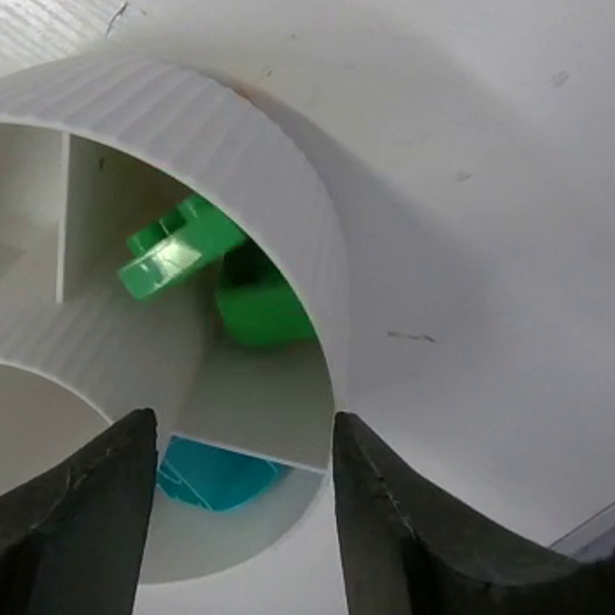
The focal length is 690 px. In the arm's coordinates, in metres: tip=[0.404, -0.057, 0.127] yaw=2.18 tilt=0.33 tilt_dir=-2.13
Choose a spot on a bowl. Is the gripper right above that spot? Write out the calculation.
Bowl: pixel (272, 186)
Where the gripper would land: (275, 300)
Offset right in the image: about 0.001 m
Offset up in the image: about 0.037 m
Image right, in the arm's axes = (cos(yaw), sin(yaw)) = (cos(2.18), sin(2.18)) = (-0.572, 0.820)
Image up, in the arm's axes = (-sin(yaw), cos(yaw)) = (-0.820, -0.572)
Move = offset right * image right + offset up * image up = 0.001 * (-0.572, 0.820) + 0.037 * (-0.820, -0.572) = (-0.031, -0.020) m
New position = tip + move = (0.404, -0.057) + (-0.031, -0.020) = (0.373, -0.077) m
Length of the move = sqrt((-0.031)^2 + (-0.020)^2) = 0.037 m
Lined up (within 0.02 m)? 0.037 >= 0.02, so no
